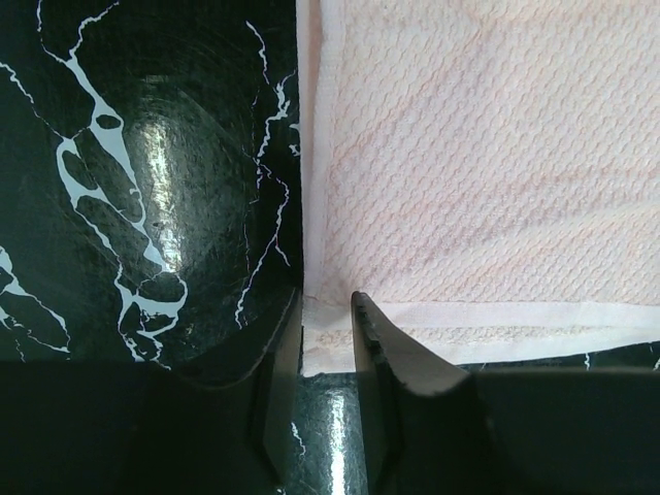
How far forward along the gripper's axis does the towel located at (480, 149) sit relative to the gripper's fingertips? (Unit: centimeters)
4.5cm
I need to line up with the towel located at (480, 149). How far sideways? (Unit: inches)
Right by 2.3in
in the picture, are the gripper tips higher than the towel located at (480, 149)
No
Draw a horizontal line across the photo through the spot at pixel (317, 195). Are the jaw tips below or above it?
Below
